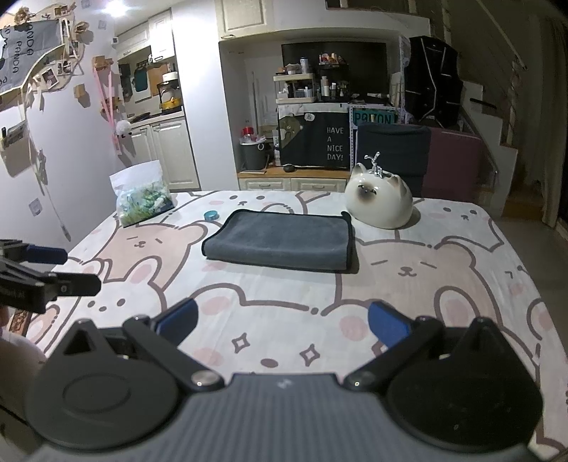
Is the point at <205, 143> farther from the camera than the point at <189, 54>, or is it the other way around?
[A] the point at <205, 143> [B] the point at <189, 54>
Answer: [A] the point at <205, 143>
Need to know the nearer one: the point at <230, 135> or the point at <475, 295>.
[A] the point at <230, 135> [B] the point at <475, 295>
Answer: [B] the point at <475, 295>
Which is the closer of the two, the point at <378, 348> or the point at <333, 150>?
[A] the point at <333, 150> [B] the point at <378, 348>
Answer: [B] the point at <378, 348>
